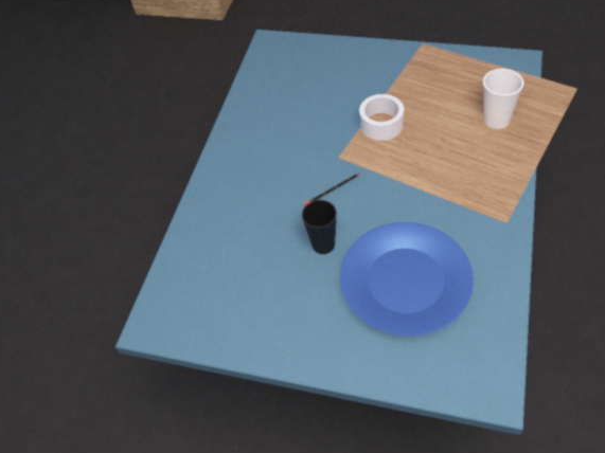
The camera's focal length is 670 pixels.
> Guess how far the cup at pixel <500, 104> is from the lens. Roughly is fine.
1.4 meters
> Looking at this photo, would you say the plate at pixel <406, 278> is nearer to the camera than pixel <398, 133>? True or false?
true
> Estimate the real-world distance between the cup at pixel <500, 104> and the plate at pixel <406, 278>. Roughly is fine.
0.4 meters
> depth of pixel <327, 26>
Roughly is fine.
2.8 meters
